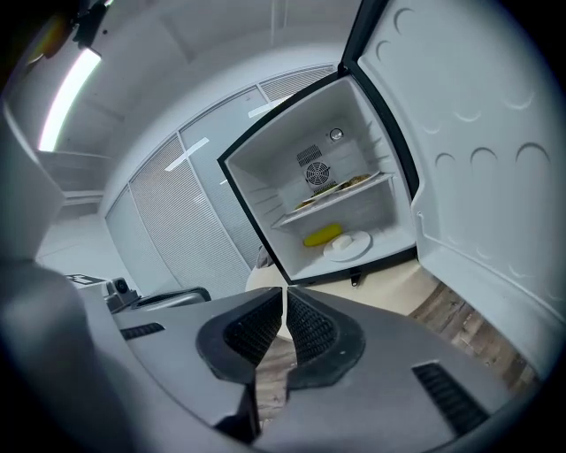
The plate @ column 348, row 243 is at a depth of 40 centimeters.
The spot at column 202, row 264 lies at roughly 145 centimeters from the camera.
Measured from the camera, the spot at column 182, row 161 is 125 centimeters away.
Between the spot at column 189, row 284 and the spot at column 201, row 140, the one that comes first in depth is the spot at column 201, row 140.
